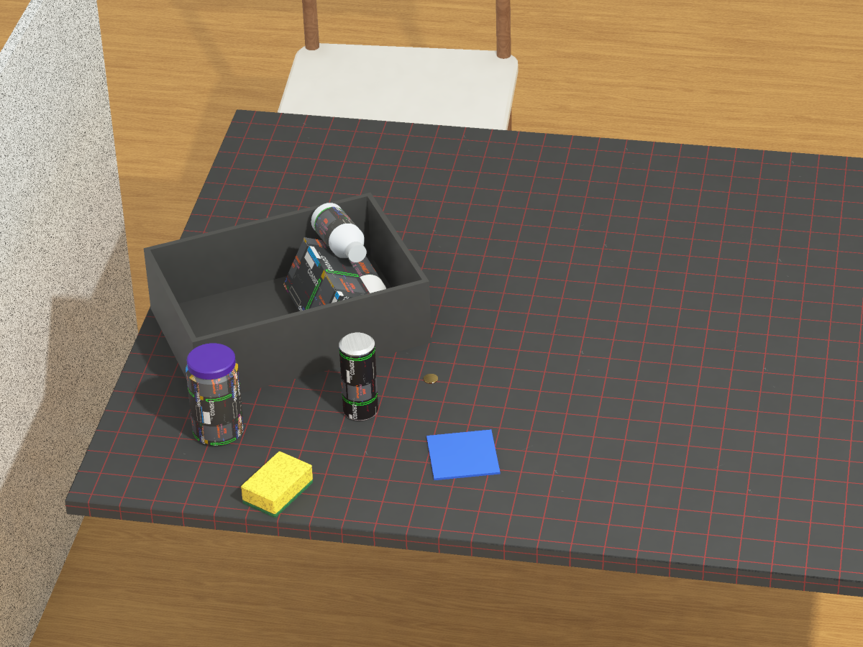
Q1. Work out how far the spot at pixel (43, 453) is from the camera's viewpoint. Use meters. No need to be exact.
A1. 4.4

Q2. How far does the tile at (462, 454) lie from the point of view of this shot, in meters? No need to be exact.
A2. 3.8

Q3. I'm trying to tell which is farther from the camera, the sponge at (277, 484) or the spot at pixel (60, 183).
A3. spot at pixel (60, 183)

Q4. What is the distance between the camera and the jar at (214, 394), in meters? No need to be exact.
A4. 3.8

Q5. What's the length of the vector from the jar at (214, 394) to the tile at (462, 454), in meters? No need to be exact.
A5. 0.4

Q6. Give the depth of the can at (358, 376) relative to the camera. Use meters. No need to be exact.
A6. 3.8

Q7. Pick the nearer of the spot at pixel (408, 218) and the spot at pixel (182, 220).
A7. spot at pixel (408, 218)

